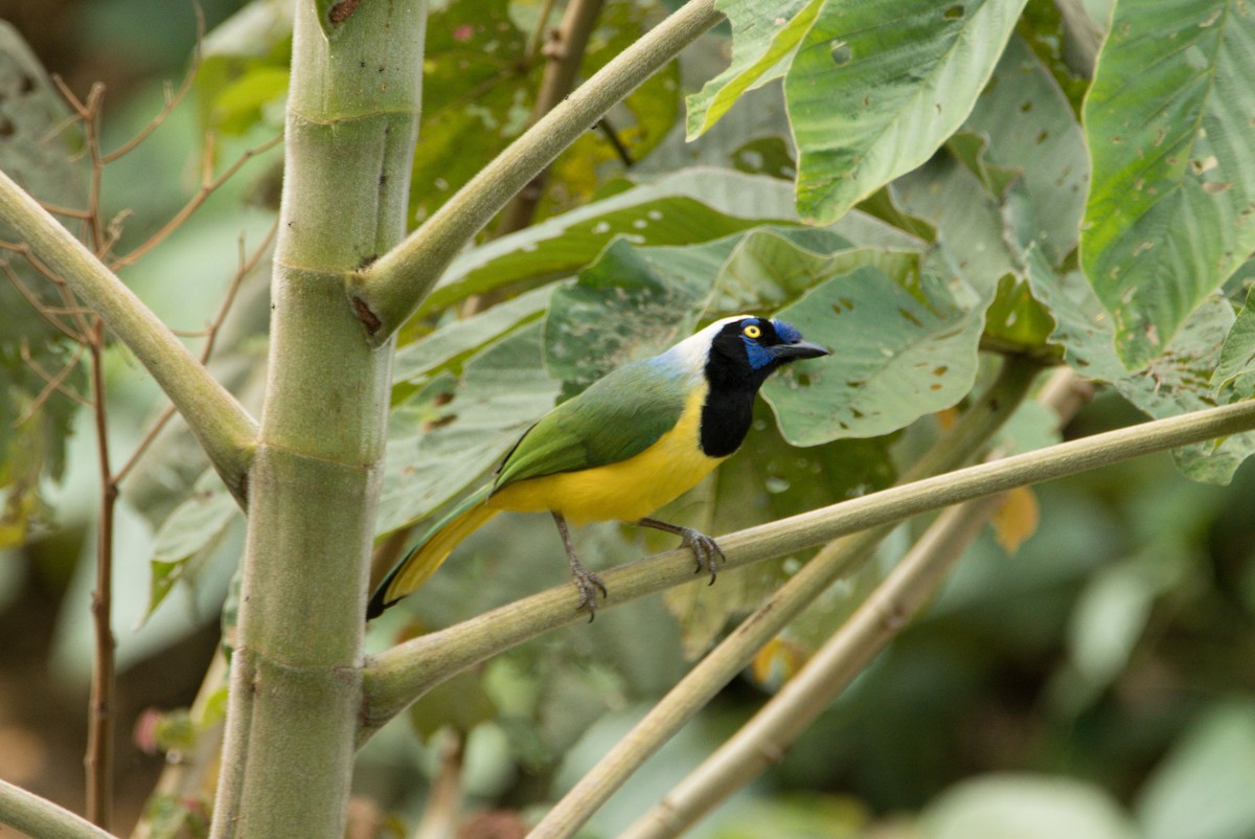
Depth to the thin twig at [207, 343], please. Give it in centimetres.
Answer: Roughly 127.7 cm.
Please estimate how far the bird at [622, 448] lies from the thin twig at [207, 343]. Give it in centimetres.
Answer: Estimated: 27.1 cm.
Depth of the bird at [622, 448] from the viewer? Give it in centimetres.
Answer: It's about 120.8 cm away.
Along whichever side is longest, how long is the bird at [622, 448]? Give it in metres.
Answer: About 0.297 m.
